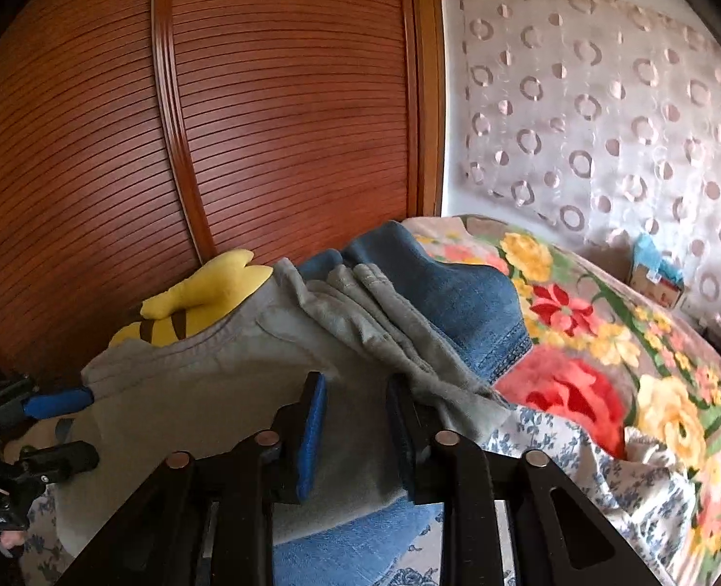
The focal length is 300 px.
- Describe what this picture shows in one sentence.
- Black gripper jaws are held in front of a pile of grey and blue clothing on a bed with flowered bedding, with a yellow item, a slatted reddish-brown surface and a patterned curtain behind.
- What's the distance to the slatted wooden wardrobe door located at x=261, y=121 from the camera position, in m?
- 0.640 m
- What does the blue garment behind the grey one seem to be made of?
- It seems to be made of denim.
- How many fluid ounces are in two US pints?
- There are 32 US fluid ounces in two US pints.
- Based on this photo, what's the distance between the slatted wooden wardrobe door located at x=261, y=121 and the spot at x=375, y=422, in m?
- 0.734 m
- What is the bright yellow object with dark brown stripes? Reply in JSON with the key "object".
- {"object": "plush toy"}
